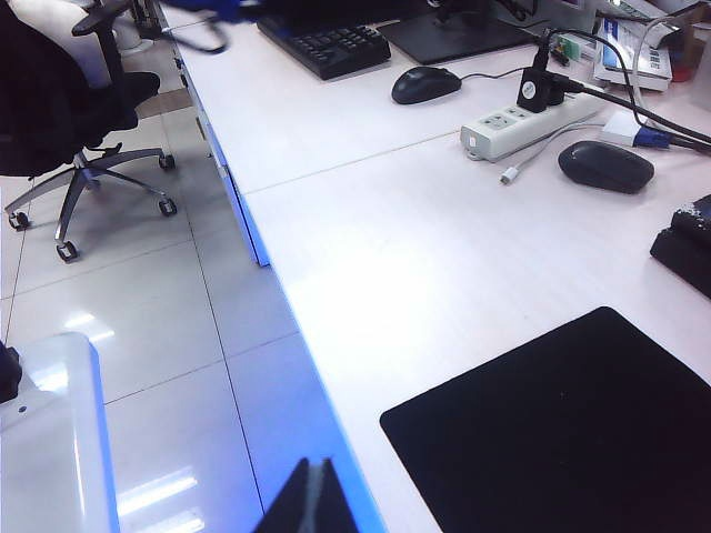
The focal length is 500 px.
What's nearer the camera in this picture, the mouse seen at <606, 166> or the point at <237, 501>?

The mouse seen at <606, 166> is the nearer one.

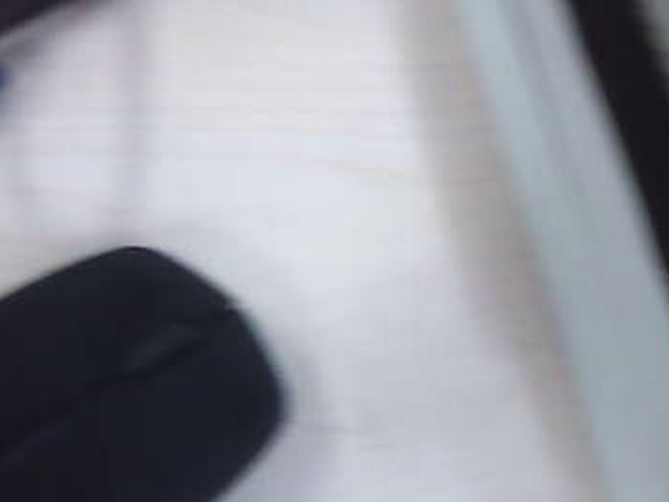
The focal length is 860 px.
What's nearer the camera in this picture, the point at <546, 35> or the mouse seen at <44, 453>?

The mouse seen at <44, 453> is the nearer one.

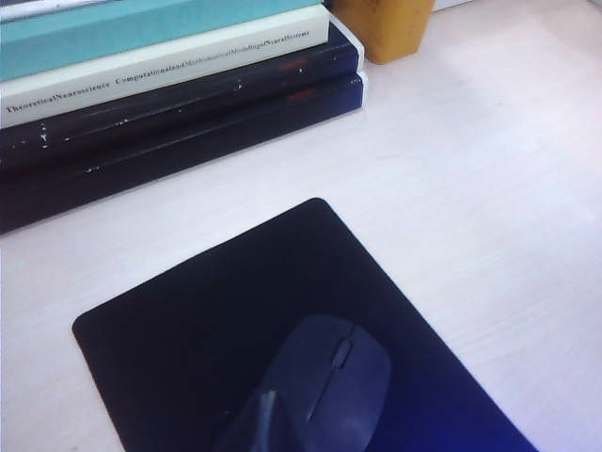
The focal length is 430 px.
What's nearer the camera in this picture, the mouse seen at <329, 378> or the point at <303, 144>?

The mouse seen at <329, 378> is the nearer one.

